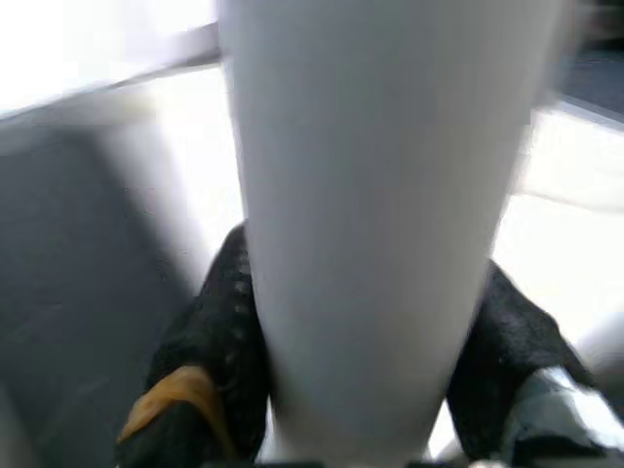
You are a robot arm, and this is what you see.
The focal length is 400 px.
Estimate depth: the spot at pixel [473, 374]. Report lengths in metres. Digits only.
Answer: 0.060
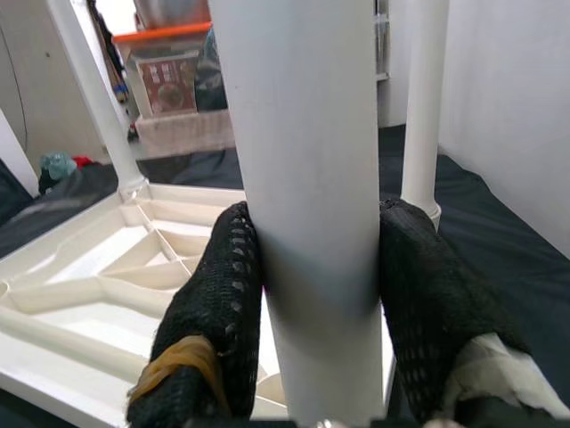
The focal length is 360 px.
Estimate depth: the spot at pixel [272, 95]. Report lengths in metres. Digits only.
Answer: 0.069
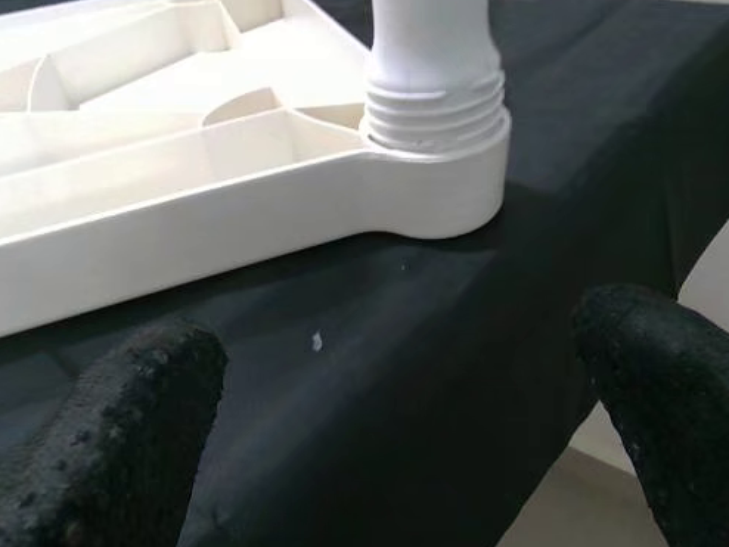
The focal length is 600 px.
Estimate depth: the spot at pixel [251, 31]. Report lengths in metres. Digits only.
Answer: 0.472
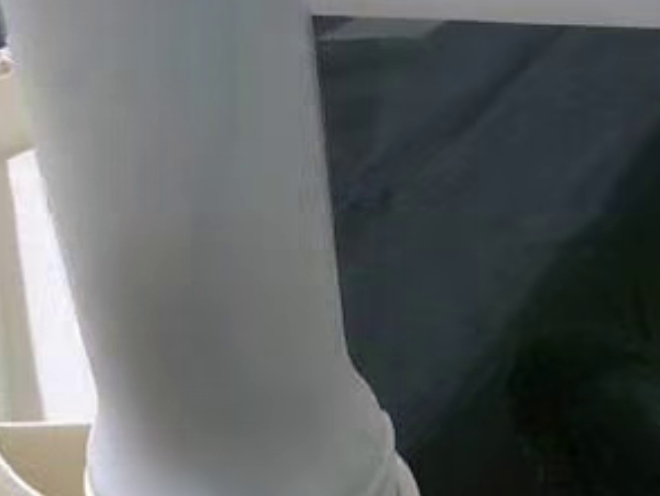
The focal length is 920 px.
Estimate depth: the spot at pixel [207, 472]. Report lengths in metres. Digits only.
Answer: 0.128
